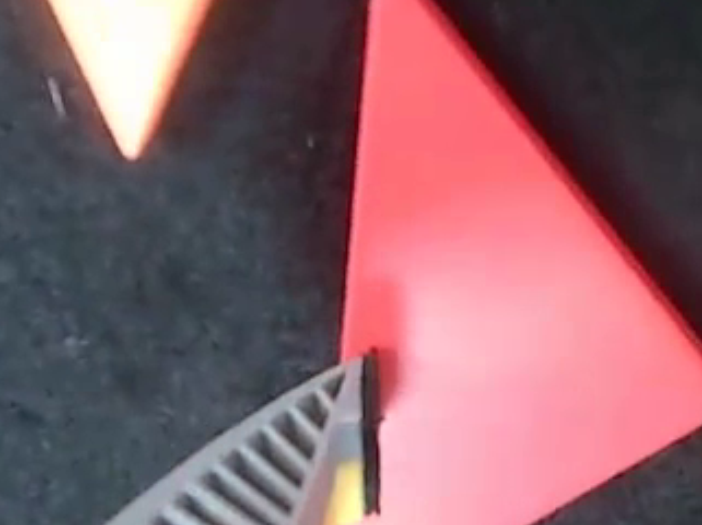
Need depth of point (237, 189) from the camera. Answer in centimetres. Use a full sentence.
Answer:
The z-distance from the camera to point (237, 189) is 12.4 centimetres.
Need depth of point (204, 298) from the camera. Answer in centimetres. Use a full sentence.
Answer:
The z-distance from the camera to point (204, 298) is 13.2 centimetres.
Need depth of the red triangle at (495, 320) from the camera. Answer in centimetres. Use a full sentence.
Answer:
The z-distance from the camera to the red triangle at (495, 320) is 11.9 centimetres.
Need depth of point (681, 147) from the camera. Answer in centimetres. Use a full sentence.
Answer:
The z-distance from the camera to point (681, 147) is 11.7 centimetres.
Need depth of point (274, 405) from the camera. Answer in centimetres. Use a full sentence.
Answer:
The z-distance from the camera to point (274, 405) is 11.4 centimetres.
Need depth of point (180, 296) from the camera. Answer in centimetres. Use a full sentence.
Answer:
The z-distance from the camera to point (180, 296) is 13.3 centimetres.
